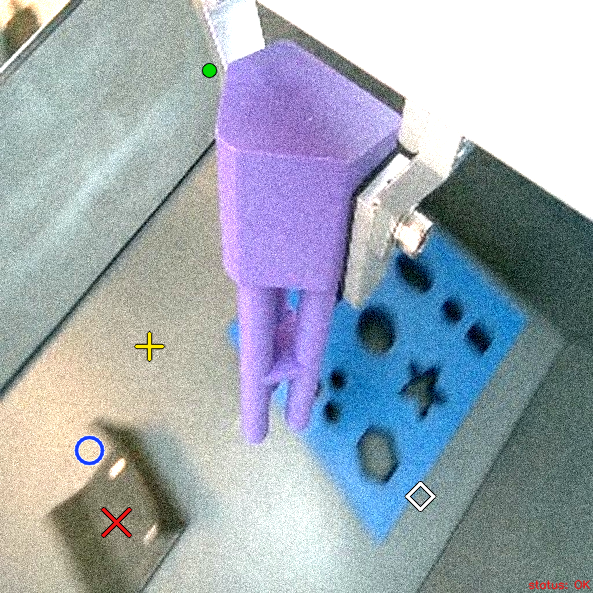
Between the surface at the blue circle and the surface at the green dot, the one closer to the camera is the surface at the blue circle.
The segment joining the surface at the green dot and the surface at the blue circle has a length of 43.0 centimetres.
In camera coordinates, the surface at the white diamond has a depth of 38.8 centimetres.
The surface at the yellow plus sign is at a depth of 48.4 centimetres.
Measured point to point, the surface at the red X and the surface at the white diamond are 34.9 centimetres apart.
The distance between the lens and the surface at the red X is 42.3 centimetres.
